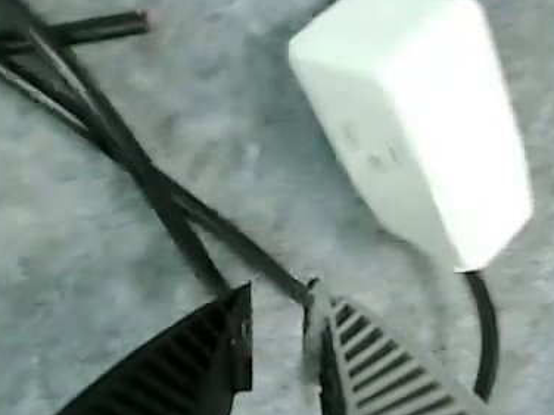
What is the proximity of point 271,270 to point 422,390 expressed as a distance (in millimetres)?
57

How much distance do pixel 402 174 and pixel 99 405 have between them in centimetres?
6.0

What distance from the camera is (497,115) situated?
107 millimetres

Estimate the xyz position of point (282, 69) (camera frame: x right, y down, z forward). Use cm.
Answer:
(0.1, -2.6, 12.7)

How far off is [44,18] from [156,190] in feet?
0.118

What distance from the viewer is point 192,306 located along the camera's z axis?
0.154 meters

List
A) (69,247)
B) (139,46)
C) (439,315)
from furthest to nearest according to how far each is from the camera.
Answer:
(439,315) > (69,247) > (139,46)

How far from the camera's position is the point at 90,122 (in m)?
0.124

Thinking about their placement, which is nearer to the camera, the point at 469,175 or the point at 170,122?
the point at 469,175

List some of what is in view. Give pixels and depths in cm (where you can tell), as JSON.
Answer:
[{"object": "white outlet socket block", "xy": [416, 122], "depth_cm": 9.9}, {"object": "thin black cable", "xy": [134, 164]}]

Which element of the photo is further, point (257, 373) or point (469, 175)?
point (257, 373)

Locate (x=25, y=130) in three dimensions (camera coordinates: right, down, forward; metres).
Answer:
(-0.048, -0.015, 0.128)

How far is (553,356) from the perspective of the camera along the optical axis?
6.87 inches

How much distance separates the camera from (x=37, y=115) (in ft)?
0.416

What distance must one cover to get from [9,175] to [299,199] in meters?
0.059

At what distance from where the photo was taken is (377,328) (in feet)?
0.358

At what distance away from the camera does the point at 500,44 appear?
5.06 inches

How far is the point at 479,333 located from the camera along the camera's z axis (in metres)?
0.167
